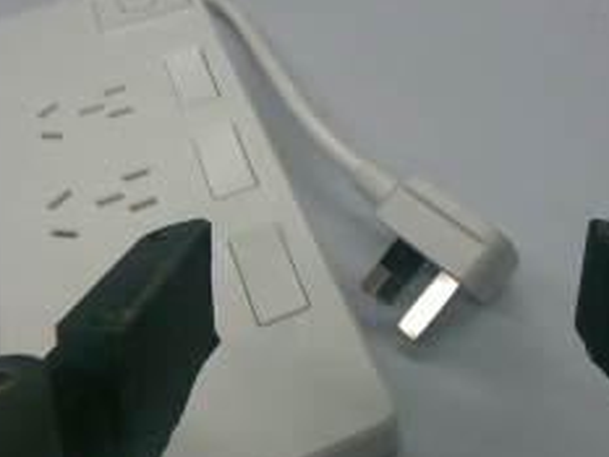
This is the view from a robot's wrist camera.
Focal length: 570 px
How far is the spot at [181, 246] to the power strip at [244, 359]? 5.9 cm.
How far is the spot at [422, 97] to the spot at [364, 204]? 5.8 cm.
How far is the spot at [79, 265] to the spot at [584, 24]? 22.0 cm.
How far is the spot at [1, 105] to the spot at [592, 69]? 22.4 cm.
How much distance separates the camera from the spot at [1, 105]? 20.8 cm.
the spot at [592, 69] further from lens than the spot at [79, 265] Yes.
